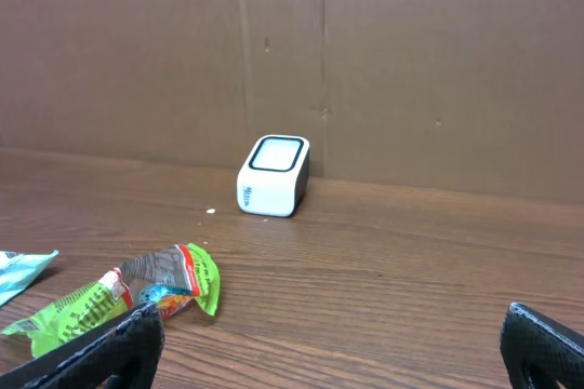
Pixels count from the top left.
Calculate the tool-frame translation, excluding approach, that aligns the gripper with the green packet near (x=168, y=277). Left: 155 millimetres and down: 140 millimetres
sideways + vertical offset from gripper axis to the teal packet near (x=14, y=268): Left: 336 millimetres and down: 154 millimetres
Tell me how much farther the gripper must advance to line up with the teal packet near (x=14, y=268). 228 millimetres
